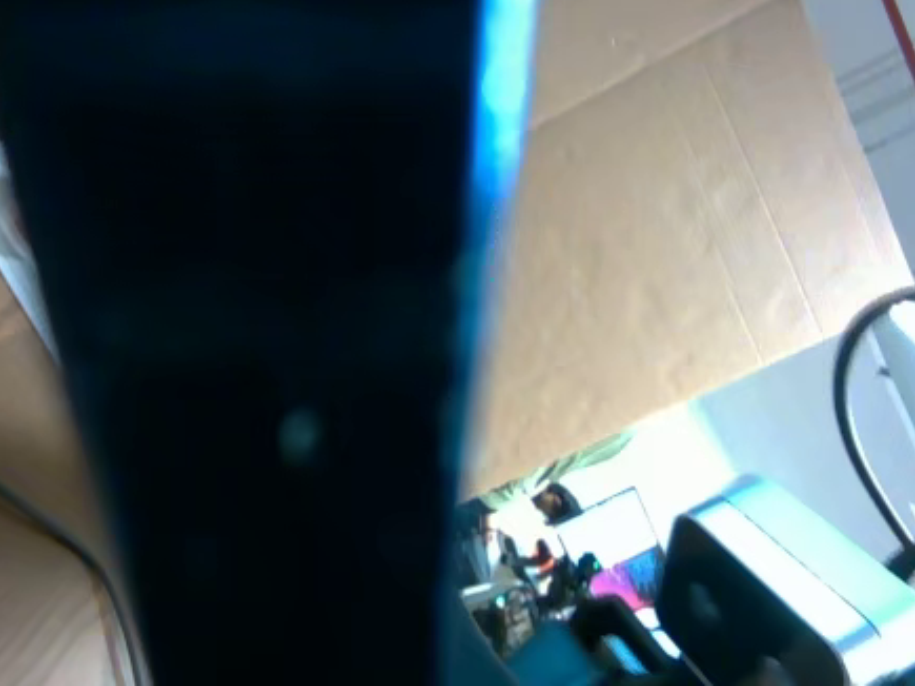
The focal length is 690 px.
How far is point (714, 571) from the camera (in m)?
0.143
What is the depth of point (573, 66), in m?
0.790
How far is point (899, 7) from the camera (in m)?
2.521
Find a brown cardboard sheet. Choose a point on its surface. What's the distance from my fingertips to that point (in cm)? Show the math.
Where the fingertips would meet: at (350, 549), depth ~ 9.5 cm
Brown cardboard sheet: at (703, 251), depth ~ 82.3 cm
Ahead = object depth - fingertip depth = 82.3 - 9.5 = 72.8 cm
Right of the fingertips ~ 42.0 cm
Down from the fingertips ~ -10.2 cm
Distance = sqrt(ahead**2 + right**2 + down**2) = sqrt(72.8**2 + 42.0**2 + (-10.2)**2) = 84.7 cm
